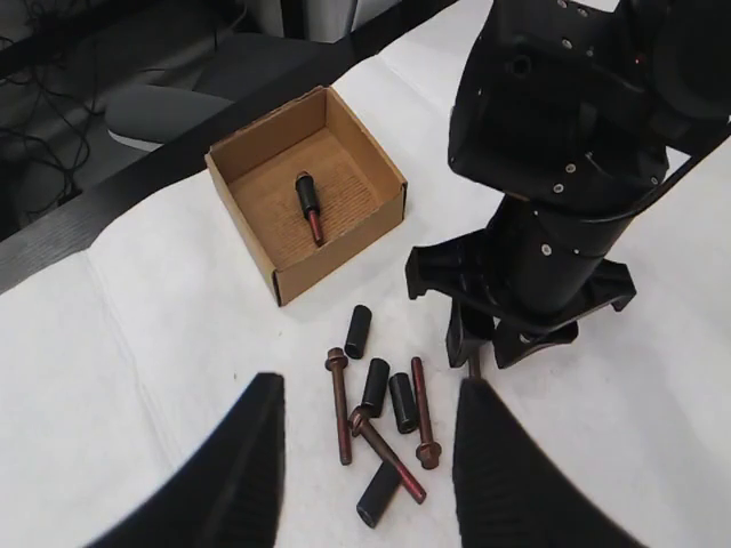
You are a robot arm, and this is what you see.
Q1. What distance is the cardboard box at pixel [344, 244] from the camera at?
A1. about 455 mm

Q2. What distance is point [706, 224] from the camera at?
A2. about 479 mm

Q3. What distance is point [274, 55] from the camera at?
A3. about 1061 mm

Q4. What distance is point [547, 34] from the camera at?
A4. about 208 mm

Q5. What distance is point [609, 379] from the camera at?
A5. about 395 mm

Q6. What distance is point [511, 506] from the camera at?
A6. about 81 mm

